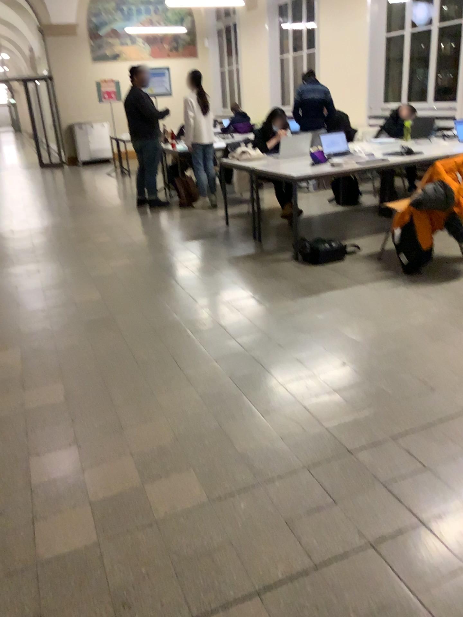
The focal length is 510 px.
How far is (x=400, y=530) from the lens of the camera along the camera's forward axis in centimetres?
169

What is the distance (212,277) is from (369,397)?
81.2 inches

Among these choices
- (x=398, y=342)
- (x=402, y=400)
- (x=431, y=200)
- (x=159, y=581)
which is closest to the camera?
(x=159, y=581)

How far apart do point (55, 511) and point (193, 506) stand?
503 mm

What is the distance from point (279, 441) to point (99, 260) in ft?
10.7

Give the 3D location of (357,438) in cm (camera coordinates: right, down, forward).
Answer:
(53, 57, 214)

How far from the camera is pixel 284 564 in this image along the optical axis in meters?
1.59

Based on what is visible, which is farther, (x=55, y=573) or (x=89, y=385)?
(x=89, y=385)

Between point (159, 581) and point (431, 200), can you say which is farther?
point (431, 200)

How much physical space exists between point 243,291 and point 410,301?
3.86 feet

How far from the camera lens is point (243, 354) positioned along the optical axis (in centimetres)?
290

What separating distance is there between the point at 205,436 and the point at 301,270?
7.44 feet

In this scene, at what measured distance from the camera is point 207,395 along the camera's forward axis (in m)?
2.53

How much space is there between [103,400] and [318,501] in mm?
1219

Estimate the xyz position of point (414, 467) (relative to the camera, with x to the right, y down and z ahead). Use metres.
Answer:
(0.70, 0.63, 1.96)

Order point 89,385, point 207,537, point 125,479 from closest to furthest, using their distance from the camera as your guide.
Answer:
point 207,537, point 125,479, point 89,385

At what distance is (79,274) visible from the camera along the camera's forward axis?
4527mm

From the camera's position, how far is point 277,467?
6.58 feet

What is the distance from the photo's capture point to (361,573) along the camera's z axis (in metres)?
1.55

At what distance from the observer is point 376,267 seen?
13.6 ft

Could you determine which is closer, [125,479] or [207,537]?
[207,537]

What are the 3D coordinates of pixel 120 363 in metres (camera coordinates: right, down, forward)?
(-0.62, 0.35, 2.91)

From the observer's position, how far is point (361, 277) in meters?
3.96
